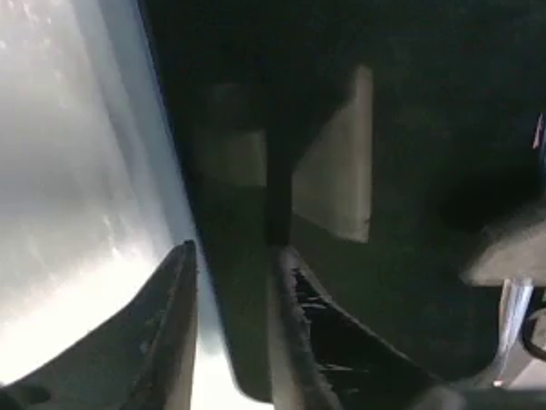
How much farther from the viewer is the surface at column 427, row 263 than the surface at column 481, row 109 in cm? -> 2.5 centimeters
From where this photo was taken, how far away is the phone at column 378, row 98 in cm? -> 12.9 centimeters
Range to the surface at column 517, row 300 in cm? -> 17.4 centimeters
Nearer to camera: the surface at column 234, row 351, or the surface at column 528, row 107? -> the surface at column 528, row 107
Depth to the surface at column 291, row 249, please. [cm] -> 13.8 centimeters
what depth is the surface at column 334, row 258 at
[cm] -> 15.4 centimeters
